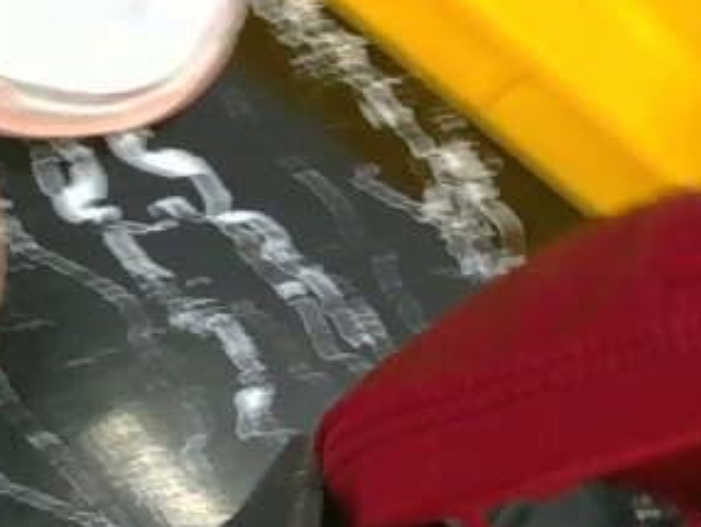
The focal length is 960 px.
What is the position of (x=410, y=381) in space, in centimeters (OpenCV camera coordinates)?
(0.8, 1.5, 12.2)

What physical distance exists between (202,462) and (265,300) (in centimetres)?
7.7

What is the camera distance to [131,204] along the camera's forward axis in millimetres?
377

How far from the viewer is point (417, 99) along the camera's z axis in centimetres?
50.9

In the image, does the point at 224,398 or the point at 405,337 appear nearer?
the point at 224,398

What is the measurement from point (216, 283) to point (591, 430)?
282 millimetres

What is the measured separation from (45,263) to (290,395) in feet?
0.346

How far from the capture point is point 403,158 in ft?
1.575

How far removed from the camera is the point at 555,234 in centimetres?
52.4

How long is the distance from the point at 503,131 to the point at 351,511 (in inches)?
17.00

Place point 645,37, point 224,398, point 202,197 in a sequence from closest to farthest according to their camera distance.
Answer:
1. point 224,398
2. point 202,197
3. point 645,37

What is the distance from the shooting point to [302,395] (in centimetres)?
38.0

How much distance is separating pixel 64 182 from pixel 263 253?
3.34 inches

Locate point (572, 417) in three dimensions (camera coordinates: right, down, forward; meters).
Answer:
(0.027, 0.019, 0.114)

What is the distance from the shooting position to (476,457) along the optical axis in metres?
0.112

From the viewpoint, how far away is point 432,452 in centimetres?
11.3

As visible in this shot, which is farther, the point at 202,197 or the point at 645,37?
the point at 645,37

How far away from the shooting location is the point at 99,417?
32.8cm

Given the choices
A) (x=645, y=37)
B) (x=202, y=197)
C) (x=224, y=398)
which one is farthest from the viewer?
(x=645, y=37)

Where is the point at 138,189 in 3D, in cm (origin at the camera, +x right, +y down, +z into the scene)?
(-8.3, -2.8, 38.2)

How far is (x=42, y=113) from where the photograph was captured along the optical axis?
0.351 m

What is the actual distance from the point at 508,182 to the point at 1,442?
0.310 metres
